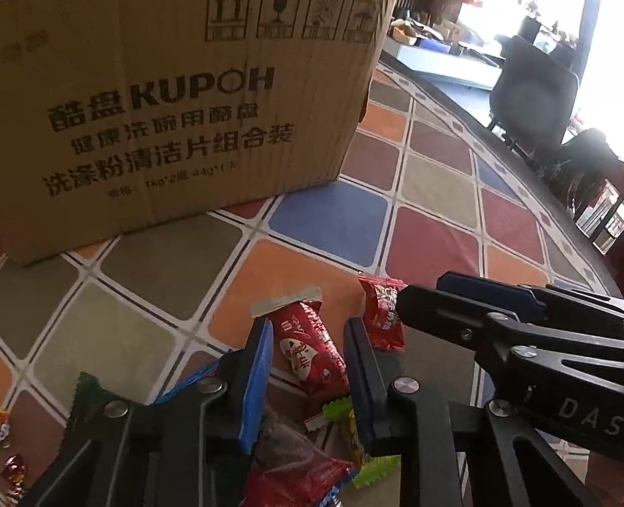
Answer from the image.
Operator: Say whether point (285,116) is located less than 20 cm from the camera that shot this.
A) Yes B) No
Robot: A) Yes
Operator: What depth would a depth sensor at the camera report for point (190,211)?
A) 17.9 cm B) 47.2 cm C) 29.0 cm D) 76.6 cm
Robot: A) 17.9 cm
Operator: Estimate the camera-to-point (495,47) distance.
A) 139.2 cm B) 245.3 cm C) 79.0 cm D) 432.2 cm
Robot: B) 245.3 cm
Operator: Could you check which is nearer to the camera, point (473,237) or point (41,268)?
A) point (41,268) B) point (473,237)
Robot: A) point (41,268)
